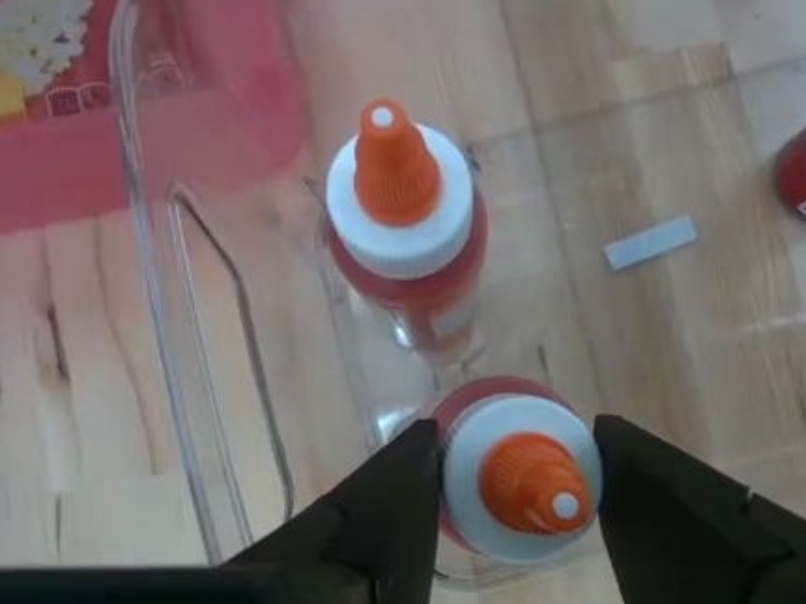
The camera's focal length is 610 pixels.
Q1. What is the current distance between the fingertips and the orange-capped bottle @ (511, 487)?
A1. That's about 19 mm.

